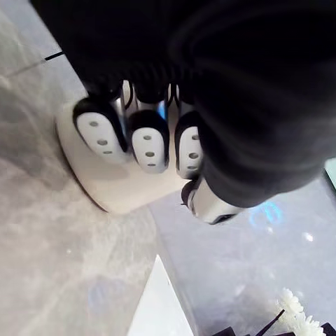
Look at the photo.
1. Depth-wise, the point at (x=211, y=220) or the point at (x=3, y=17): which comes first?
the point at (x=211, y=220)
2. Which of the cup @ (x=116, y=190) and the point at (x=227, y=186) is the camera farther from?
the cup @ (x=116, y=190)
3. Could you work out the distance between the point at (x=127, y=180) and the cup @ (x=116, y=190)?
approximately 10 mm
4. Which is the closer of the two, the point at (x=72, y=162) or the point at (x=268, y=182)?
the point at (x=268, y=182)
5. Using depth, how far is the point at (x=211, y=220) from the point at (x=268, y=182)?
approximately 43 mm
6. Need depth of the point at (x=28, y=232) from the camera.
approximately 73 mm
